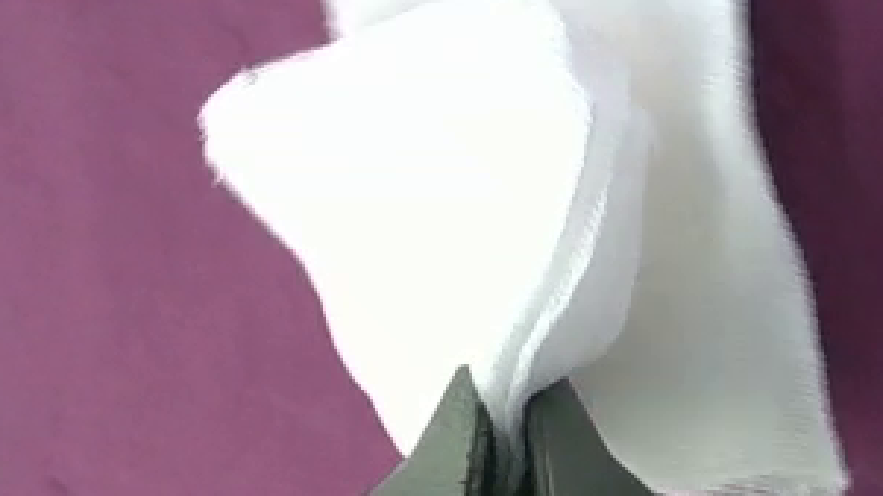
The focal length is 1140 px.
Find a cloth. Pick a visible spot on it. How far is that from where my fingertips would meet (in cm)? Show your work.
Where the fingertips would meet: at (515, 400), depth ≈ 14.9 cm
Cloth: at (514, 177), depth ≈ 12.4 cm
Ahead = object depth − fingertip depth = 12.4 − 14.9 = -2.5 cm
Right of the fingertips ≈ 0.0 cm
Down from the fingertips ≈ -2.8 cm
Distance = √(ahead² + right² + down²) = √((-2.5)² + 0.0² + (-2.8)²) = 3.8 cm
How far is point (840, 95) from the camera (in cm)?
12.6
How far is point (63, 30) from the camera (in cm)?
19.9
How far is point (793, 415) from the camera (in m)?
0.135
